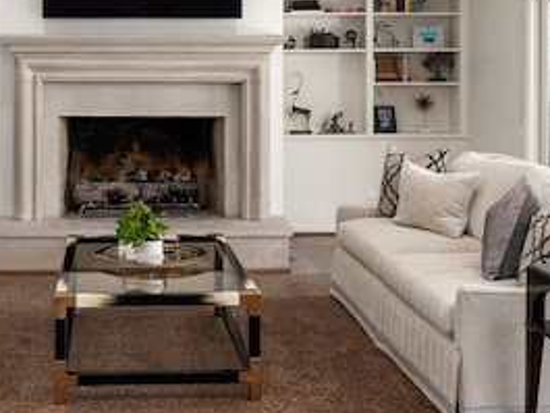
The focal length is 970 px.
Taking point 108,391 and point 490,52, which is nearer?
point 108,391

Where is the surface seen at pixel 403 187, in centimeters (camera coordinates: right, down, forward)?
(69, -11, 543)

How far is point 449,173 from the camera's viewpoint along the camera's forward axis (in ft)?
17.9

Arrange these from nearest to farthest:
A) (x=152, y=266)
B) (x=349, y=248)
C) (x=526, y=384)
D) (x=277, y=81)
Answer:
1. (x=526, y=384)
2. (x=152, y=266)
3. (x=349, y=248)
4. (x=277, y=81)

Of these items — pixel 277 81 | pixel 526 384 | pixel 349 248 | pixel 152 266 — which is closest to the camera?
pixel 526 384

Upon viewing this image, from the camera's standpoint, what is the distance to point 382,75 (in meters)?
7.81

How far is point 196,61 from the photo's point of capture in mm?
6538

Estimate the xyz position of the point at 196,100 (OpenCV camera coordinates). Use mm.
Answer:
(-550, -740, 6726)

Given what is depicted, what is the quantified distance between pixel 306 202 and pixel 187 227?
60.7 inches

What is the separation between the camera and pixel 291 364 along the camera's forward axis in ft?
14.7

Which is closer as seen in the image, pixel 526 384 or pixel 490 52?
pixel 526 384

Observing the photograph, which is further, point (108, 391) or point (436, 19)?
point (436, 19)

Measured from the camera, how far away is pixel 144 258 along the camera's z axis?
4516 mm

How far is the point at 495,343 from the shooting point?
12.3ft

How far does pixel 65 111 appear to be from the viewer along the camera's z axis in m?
6.62

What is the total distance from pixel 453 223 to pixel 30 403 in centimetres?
241

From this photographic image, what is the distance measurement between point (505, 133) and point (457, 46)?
40.7 inches

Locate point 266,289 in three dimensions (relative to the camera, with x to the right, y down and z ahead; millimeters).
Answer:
(-58, 500, 5966)

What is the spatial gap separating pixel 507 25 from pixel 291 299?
9.11ft

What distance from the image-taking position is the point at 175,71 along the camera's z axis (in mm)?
6552

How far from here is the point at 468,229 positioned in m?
5.21

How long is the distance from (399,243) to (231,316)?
91 cm

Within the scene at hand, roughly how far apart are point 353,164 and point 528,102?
4.96 ft
